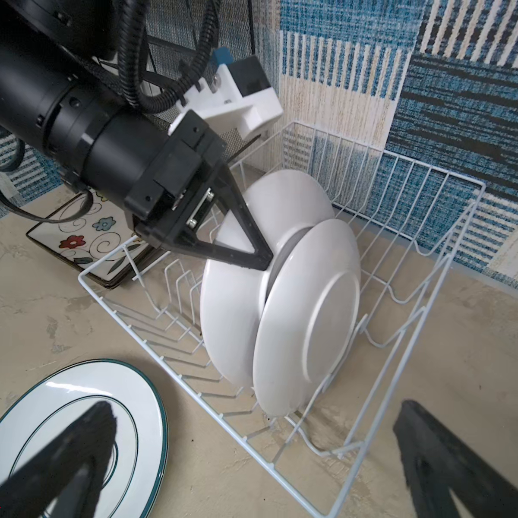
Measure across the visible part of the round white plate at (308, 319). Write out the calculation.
Physical size ≈ 18.6 cm
Edges: (276, 415), (340, 221)
Size in the image = √((340 − 276)² + (415 − 221)²) = 204 px
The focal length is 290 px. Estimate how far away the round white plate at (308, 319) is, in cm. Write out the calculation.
Depth = focal length × physical size / size in the image = 290 × 18.6 / 204 = 26.4 cm
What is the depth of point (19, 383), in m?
0.381
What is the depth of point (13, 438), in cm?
32.4
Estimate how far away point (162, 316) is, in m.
0.431
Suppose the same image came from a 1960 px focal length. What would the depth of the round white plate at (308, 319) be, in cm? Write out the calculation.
Depth = focal length × physical size / size in the image = 1960 × 18.6 / 204 = 178.7 cm
